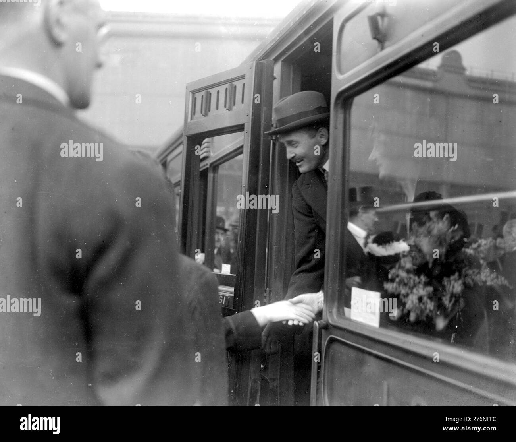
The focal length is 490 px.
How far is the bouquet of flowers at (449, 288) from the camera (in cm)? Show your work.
Edge pixels: (384, 284), (510, 284)
Physical size ≈ 35.4 cm
Size in the image = 510 - 384 = 126 px
Distance from the camera = focal length × physical size / size in the image = 490 × 35.4 / 126 = 137.7 cm
